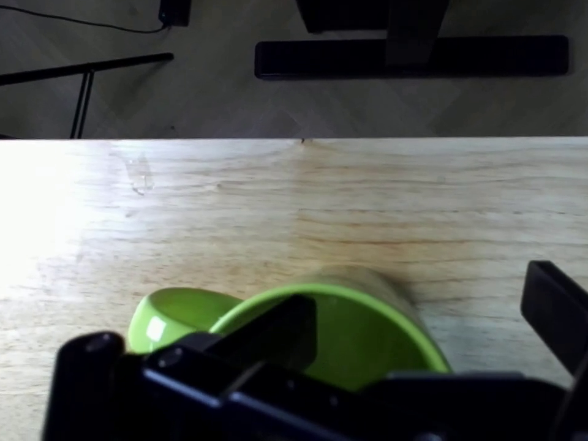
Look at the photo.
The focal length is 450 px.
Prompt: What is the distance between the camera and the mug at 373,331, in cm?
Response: 21.2 centimetres.

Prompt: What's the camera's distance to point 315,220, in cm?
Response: It's 22.6 centimetres away.

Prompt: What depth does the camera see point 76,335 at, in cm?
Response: Point 76,335 sits about 24.6 centimetres away.

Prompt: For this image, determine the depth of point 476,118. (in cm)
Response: Roughly 87.3 centimetres from the viewpoint.

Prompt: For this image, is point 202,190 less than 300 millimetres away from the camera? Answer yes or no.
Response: Yes.

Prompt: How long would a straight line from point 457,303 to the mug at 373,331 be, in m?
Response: They're about 0.043 metres apart.

